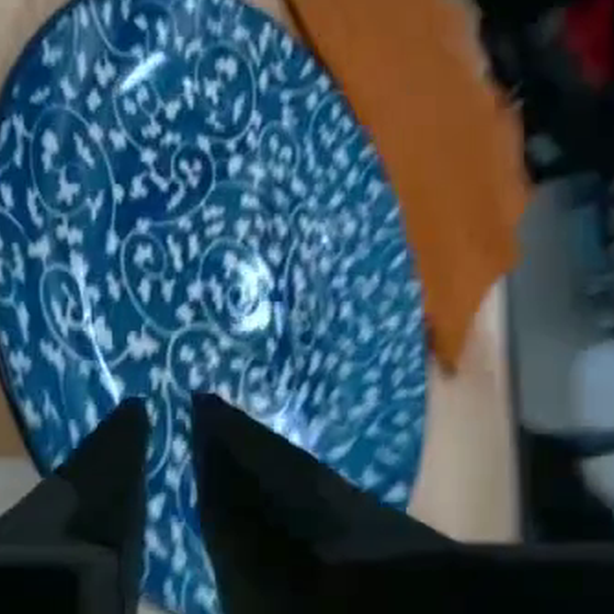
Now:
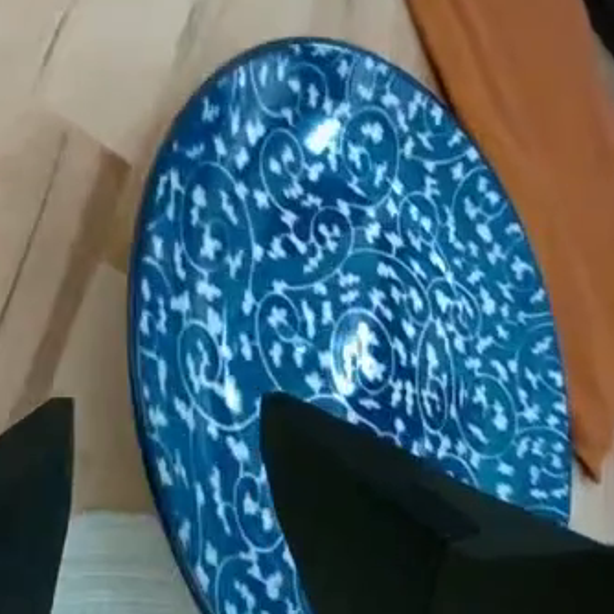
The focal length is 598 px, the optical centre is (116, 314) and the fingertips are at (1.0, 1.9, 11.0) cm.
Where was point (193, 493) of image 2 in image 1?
[67, 430]
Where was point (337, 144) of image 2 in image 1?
[192, 81]
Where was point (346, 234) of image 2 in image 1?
[207, 168]
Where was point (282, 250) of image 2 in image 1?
[143, 189]
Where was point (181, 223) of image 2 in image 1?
[31, 169]
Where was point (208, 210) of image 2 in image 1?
[61, 154]
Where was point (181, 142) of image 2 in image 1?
[22, 88]
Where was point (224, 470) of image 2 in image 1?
[100, 406]
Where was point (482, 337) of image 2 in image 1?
[345, 256]
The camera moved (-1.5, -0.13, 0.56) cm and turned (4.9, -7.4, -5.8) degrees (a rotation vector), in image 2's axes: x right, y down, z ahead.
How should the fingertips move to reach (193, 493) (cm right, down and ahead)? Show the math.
Same point in image 1: (67, 430)
Lens distortion: small
With the camera's turn undone = (67, 430) rotated by (-4.9, 7.4, 5.8) degrees = (130, 482)
Shift in x = 130 - 193 = -63 px
Pixels from centre = 130 - 116 = 14 px
Depth = (focal length * move right - pixels from centre * move ahead) / shift = (598 * (-1.5) - 14 * 0.56) / (-63) = (-897 - 7.84) / (-63) = -904.84 / (-63) = 14.4 cm
Right of the camera = (x - centre x) * depth / focal length = (193 - 116) * 14.4 / 598 = 1.9 cm
Down from the camera = (y - centre y) * depth / focal length = (493 - 314) * 14.4 / 598 = 4.3 cm
From the fingertips = (right, down, depth) - fingertips = (1.9, 4.3, 14.4) - (1.0, 1.9, 11.0) = (0.9, 2.4, 3.4) cm
Between the fingers? no
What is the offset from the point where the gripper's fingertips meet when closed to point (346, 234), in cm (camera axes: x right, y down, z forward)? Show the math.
Same point in image 1: (207, 168)
Lens distortion: small
With the camera's turn undone = (207, 168) rotated by (-4.9, 7.4, 5.8) degrees = (298, 232)
Shift in x = 298 - 346 = -48 px
Pixels from centre = 298 - 116 = 182 px
Depth = (focal length * move right - pixels from centre * move ahead) / shift = (598 * (-1.5) - 182 * 0.56) / (-48) = (-897 - 101.92) / (-48) = -998.92 / (-48) = 20.8 cm
Right of the camera = (x - centre x) * depth / focal length = (346 - 116) * 20.8 / 598 = 8.0 cm
Down from the camera = (y - centre y) * depth / focal length = (234 - 314) * 20.8 / 598 = -2.8 cm
From the fingertips = (right, down, depth) - fingertips = (8.0, -2.8, 20.8) - (1.0, 1.9, 11.0) = (7.0, -4.7, 9.8) cm
Between the fingers? no
